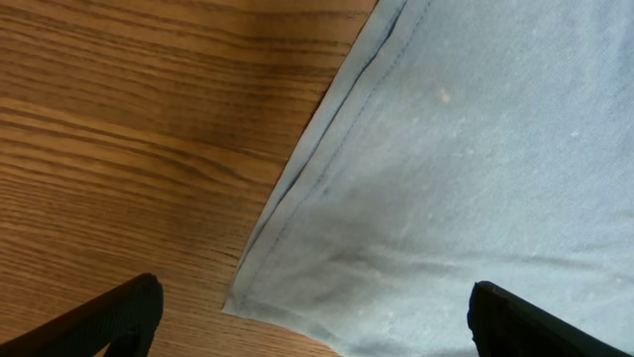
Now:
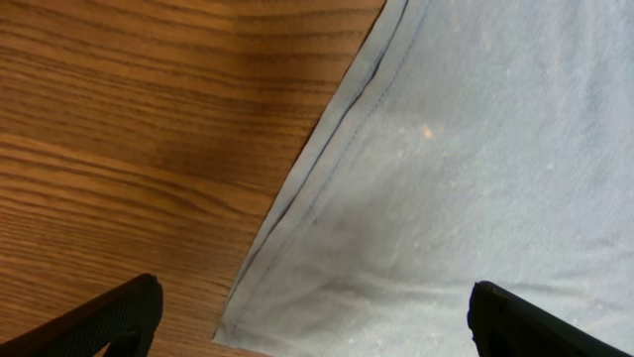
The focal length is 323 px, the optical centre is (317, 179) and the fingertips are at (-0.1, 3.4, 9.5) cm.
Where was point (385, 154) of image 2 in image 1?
[401, 120]
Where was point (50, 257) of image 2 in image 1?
[58, 226]
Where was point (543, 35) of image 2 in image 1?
out of view
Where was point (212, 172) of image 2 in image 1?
[219, 138]
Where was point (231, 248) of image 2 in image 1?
[239, 218]
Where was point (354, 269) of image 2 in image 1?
[365, 240]
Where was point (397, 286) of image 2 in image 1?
[409, 257]
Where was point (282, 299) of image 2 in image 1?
[291, 270]
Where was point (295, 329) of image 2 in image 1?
[305, 300]
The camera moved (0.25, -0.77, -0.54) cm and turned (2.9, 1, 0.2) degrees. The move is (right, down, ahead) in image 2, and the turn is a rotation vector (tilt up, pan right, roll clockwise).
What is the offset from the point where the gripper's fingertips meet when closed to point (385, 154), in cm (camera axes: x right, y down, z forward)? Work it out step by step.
Match in image 1: (401, 120)
Lens distortion: small
Corrected for the turn = (401, 120) rotated by (-2.9, -1, -0.2) degrees = (394, 137)
Shift in y = 137 − 154 = -17 px
Pixels from centre = 137 − 179 = -42 px
Depth = (focal length × move down − pixels from centre × move ahead) ÷ shift = (323 × (-0.77) − (-42) × (-0.54)) ÷ (-17) = (-248.71 − 22.68) ÷ (-17) = -271.39 ÷ (-17) = 16.0 cm
Right of the camera = (x − centre x) × depth ÷ focal length = (385 − 317) × 16.0 ÷ 323 = 3.4 cm
Down from the camera = (y − centre y) × depth ÷ focal length = (154 − 179) × 16.0 ÷ 323 = -1.2 cm
Offset = (right, down, depth) − fingertips = (3.4, -1.2, 16.0) − (-0.1, 3.4, 9.5) = (3.5, -4.6, 6.5) cm
Between the fingers? no
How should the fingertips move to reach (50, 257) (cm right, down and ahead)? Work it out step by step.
Match in image 1: (58, 226)
Lens distortion: small
Corrected for the turn = (58, 226) rotated by (-2.9, -1, -0.2) degrees = (46, 245)
Shift in y = 245 − 257 = -12 px
Pixels from centre = 245 − 179 = 66 px
Depth = (focal length × move down − pixels from centre × move ahead) ÷ shift = (323 × (-0.77) − 66 × (-0.54)) ÷ (-12) = (-248.71 − (-35.64)) ÷ (-12) = -213.07 ÷ (-12) = 17.8 cm
Right of the camera ≈ -15.0 cm
Down from the camera ≈ 4.3 cm
Offset = (right, down, depth) − fingertips = (-15.0, 4.3, 17.8) − (-0.1, 3.4, 9.5) = (-14.9, 0.9, 8.3) cm
Between the fingers? no
